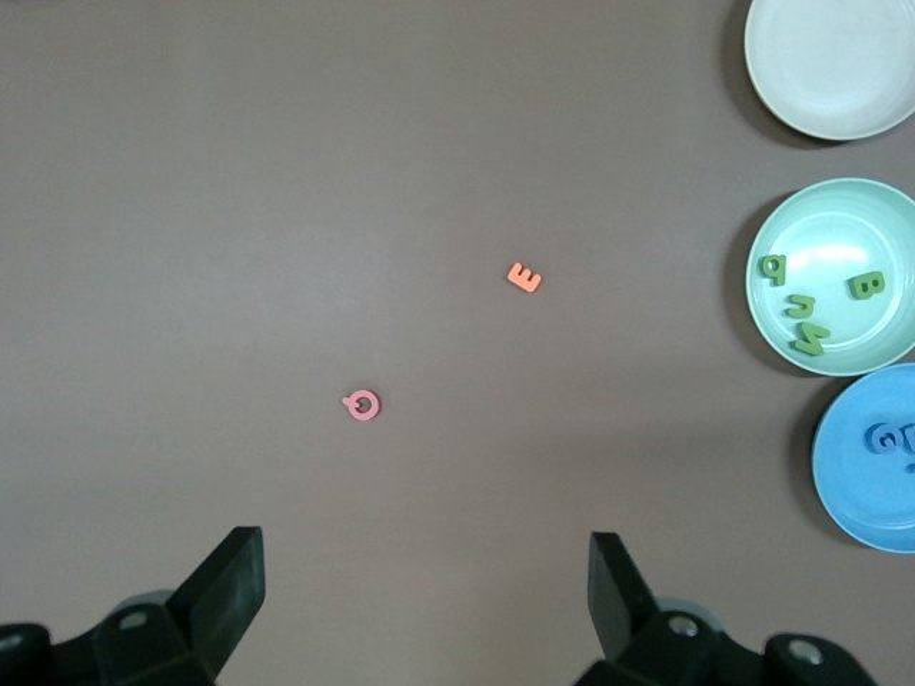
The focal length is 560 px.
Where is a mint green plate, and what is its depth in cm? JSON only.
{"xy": [831, 299], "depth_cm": 57.3}
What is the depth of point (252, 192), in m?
0.585
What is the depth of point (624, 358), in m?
0.586
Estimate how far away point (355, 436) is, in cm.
59.8
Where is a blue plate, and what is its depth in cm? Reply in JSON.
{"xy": [865, 435], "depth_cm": 57.6}
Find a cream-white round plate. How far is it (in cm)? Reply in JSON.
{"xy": [831, 63], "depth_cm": 56.1}
